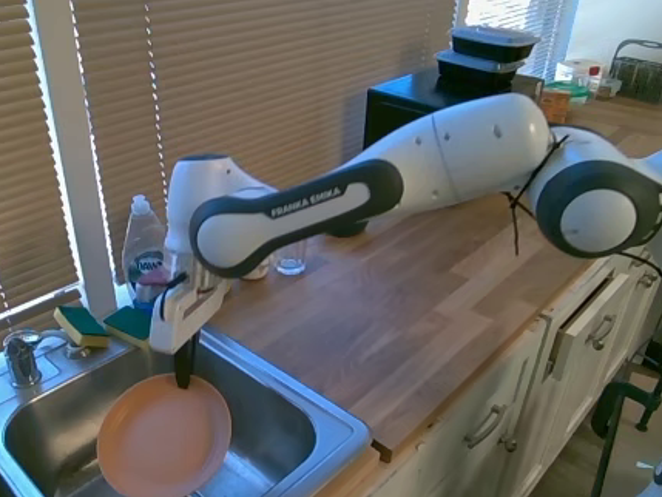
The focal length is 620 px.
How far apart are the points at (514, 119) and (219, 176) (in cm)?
36.4
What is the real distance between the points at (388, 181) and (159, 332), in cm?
35.7
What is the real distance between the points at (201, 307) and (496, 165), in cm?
44.5
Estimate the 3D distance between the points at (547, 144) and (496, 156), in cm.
5.9
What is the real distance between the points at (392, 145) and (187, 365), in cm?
44.3
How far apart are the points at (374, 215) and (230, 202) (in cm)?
16.8
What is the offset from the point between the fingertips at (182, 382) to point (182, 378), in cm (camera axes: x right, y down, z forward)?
0.1, -0.7, -1.1
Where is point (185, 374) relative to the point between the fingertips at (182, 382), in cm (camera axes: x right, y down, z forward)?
0.7, -1.5, -1.7
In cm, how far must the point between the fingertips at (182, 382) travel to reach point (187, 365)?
4.1
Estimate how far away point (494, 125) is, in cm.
68.0
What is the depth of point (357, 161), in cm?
71.4
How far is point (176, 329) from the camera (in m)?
0.830
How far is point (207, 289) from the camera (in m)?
0.889
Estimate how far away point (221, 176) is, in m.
0.829
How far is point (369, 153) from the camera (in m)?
0.717
